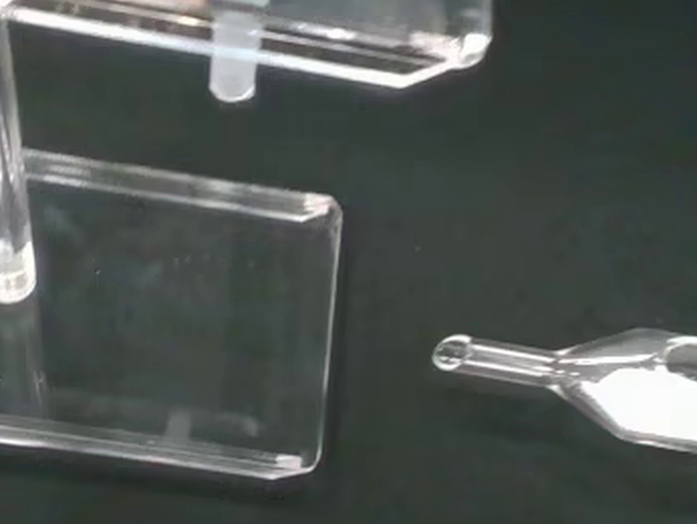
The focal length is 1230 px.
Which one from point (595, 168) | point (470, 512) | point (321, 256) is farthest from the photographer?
point (595, 168)

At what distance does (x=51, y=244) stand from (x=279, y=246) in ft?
0.233

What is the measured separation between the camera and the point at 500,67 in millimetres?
444

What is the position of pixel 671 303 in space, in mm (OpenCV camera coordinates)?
(106, 14, 410)

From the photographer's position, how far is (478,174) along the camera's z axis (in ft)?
1.379

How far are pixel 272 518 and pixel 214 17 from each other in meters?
0.183

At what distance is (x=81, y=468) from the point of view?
0.345 m

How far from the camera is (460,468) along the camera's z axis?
0.368 metres

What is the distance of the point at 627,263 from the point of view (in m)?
0.414

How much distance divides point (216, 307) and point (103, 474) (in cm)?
6.3

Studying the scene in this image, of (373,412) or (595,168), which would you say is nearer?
(373,412)

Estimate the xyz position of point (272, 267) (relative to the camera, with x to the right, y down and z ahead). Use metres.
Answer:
(-0.024, 0.002, 0.387)

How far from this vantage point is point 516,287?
0.402m

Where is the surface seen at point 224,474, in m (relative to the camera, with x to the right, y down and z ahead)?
(-0.036, 0.062, 0.353)

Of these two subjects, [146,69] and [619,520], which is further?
[146,69]

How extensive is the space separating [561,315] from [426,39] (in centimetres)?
20.7

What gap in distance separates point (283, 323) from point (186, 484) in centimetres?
6.0

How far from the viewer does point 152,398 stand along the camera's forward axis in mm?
359

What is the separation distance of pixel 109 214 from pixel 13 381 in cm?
6.3

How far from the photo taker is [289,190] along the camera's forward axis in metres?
0.403

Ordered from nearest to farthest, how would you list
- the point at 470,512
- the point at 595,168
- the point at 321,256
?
the point at 470,512
the point at 321,256
the point at 595,168

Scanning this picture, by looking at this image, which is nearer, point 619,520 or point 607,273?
point 619,520

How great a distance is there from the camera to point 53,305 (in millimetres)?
367
